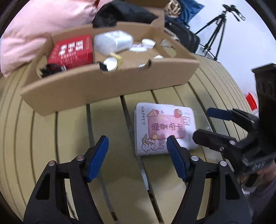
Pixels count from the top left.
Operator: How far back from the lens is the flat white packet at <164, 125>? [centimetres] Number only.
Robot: 14.5
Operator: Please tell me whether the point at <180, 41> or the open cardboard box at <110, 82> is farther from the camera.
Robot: point at <180, 41>
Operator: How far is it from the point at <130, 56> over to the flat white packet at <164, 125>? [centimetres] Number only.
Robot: 19.3
